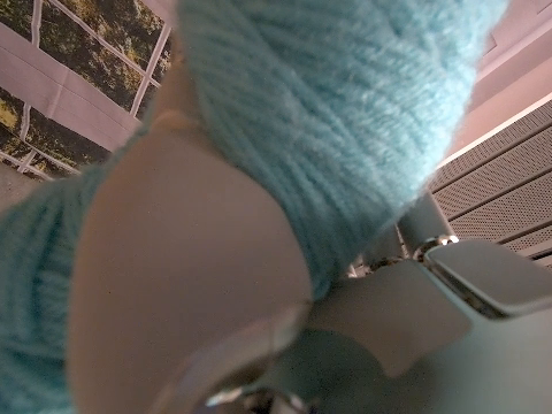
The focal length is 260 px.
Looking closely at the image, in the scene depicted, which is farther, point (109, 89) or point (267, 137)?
point (109, 89)

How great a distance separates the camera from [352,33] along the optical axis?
0.06 m

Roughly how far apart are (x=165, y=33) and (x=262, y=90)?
556 millimetres

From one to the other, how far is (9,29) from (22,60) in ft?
0.18

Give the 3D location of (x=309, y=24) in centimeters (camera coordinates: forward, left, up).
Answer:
(6.4, -0.9, 4.1)

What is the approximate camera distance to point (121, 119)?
2.142 ft

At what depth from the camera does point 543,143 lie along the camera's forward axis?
0.95 m

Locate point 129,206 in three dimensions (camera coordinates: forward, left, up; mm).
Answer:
(64, 35, 0)

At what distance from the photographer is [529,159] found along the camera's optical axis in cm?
96.4

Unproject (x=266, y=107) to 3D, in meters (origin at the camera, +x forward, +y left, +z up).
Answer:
(0.068, 0.002, 0.024)

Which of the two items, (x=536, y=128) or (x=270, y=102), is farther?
(x=536, y=128)

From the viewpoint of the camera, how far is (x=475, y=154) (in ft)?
3.81

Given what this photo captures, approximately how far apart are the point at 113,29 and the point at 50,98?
0.27 metres

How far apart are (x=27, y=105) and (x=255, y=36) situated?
0.86 meters

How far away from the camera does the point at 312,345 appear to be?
0.06 metres

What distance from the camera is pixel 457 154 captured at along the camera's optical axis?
0.55 meters

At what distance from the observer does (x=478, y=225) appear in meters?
1.02

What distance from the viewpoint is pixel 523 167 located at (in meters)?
0.97

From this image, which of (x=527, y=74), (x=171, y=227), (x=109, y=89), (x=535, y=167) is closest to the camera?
(x=171, y=227)

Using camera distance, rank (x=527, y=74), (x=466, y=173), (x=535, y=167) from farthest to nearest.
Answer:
1. (x=466, y=173)
2. (x=535, y=167)
3. (x=527, y=74)

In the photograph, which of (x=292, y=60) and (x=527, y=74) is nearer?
(x=292, y=60)

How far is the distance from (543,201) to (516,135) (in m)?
0.34

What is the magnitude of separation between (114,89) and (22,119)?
295mm
